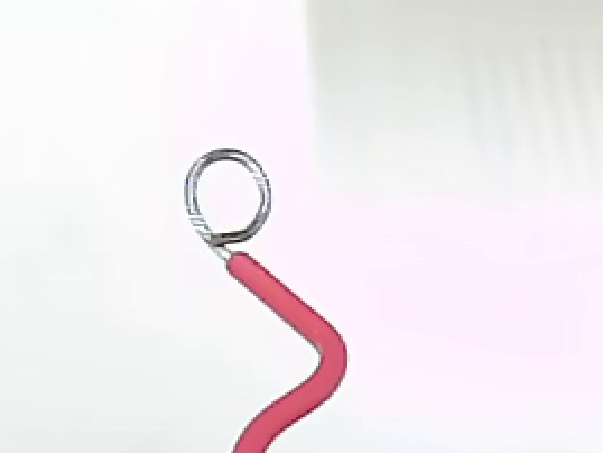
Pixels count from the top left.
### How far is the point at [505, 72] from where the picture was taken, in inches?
12.0 in.

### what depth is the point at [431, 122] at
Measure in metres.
0.300 m.

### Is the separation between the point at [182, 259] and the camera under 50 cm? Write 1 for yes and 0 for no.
1

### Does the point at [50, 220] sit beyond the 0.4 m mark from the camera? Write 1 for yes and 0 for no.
0

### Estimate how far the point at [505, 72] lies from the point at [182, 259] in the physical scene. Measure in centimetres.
7.4 cm.

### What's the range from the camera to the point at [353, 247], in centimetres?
28.8 cm.

